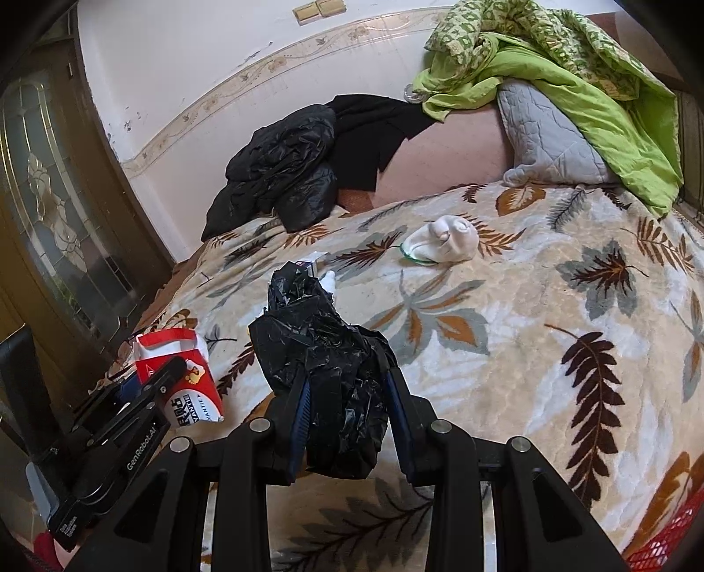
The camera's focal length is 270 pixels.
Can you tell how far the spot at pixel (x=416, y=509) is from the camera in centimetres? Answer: 13.9
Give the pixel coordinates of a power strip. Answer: no power strip in view
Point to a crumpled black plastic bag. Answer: (x=326, y=365)
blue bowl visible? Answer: no
